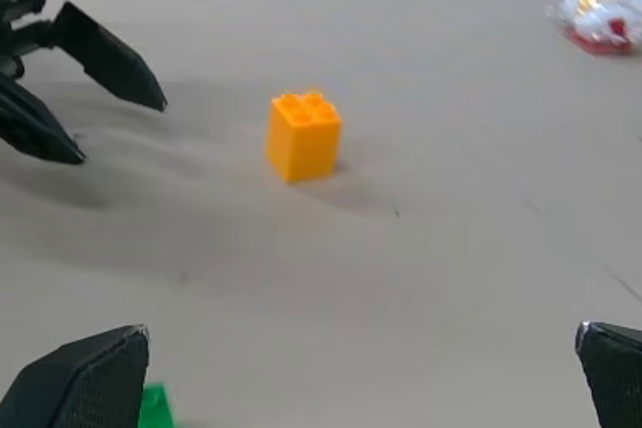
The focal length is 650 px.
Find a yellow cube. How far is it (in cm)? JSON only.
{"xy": [304, 129], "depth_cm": 34.6}
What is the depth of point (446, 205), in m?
0.377
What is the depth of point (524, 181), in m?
0.411
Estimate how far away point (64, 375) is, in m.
0.075
